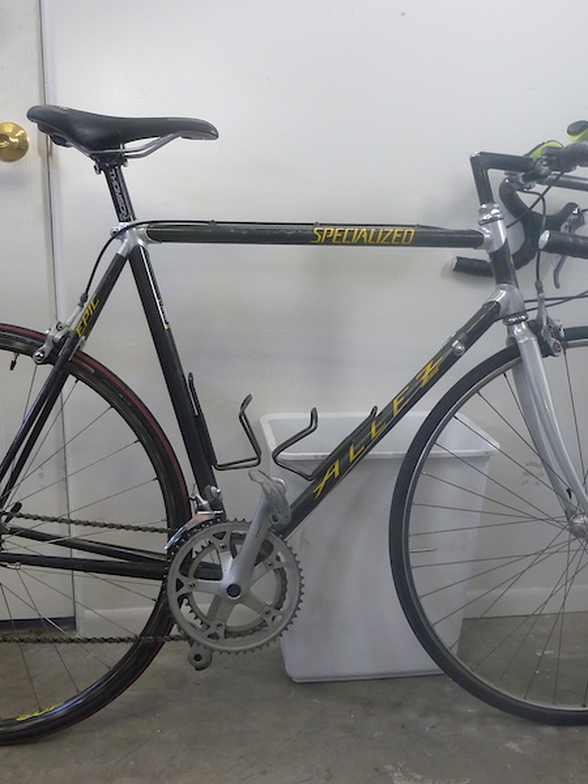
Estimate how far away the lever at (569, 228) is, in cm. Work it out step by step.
Edges: (583, 211), (553, 285)
Real span ~ 14.9 cm
Apparent span = sqrt((583 - 553)**2 + (285 - 211)**2) = 80 px
Focal length ~ 750 px
Distance from the camera = focal length * real span / apparent span = 750 * 14.9 / 80 = 139.7 cm
